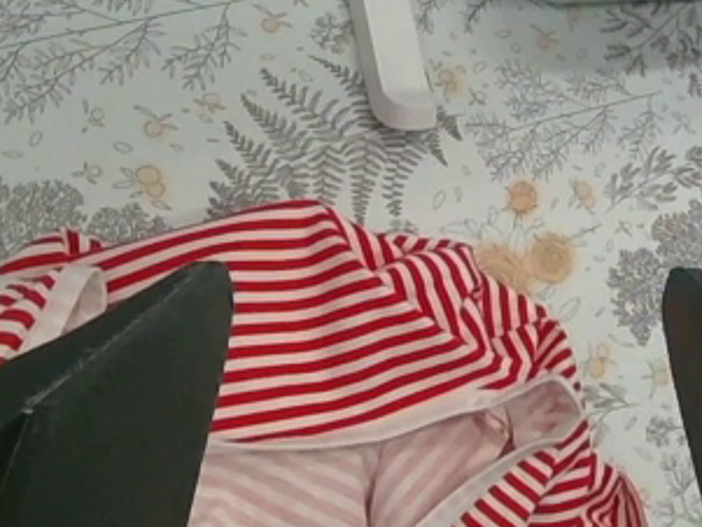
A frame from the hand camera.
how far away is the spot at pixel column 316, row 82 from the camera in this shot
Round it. About 49 cm.
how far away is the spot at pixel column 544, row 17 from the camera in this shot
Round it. About 56 cm.
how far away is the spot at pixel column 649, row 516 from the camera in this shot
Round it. About 52 cm.
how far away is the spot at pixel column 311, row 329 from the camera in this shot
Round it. About 41 cm.
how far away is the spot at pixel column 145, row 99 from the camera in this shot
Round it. About 46 cm.
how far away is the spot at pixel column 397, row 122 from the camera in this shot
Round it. About 48 cm.
